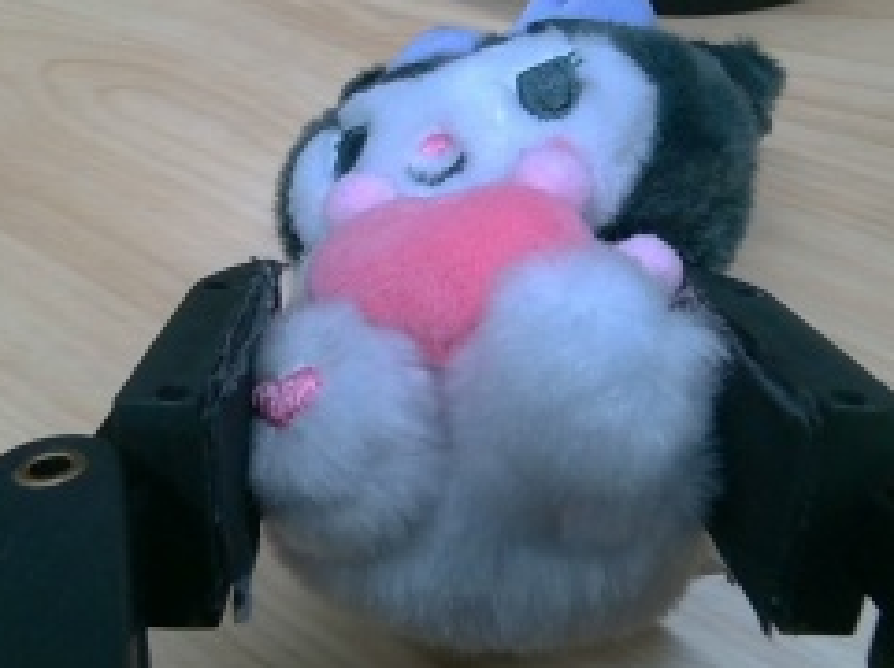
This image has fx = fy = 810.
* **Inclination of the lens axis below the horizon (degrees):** 55
